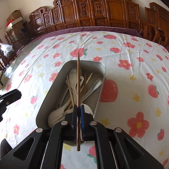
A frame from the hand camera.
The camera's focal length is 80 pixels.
The metal tray @ (53, 88) lies at roughly 19.5 cm from the camera.
Between pixel (55, 25) and the metal tray @ (53, 88), the distance is 141.9 cm.
The segment joining the metal spoon @ (92, 88) and the brown chopstick @ (78, 80) has a length of 8.7 cm.
The distance of pixel (103, 149) from pixel (139, 136) is about 16.8 cm.
